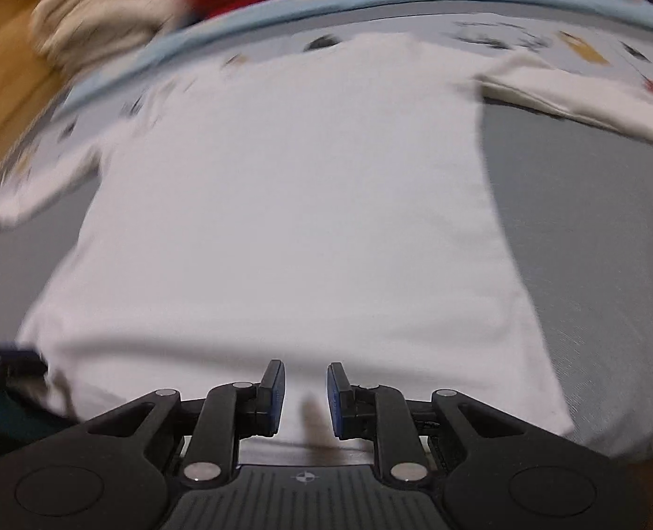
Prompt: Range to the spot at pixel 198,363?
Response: About 21.6 cm.

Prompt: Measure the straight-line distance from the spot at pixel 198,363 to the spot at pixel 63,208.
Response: About 36.9 cm.

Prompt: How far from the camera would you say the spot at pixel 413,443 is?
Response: About 6.5 cm.

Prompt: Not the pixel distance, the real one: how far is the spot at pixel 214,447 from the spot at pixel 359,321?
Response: About 15.6 cm.

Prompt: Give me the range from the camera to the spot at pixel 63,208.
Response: About 39.3 cm.

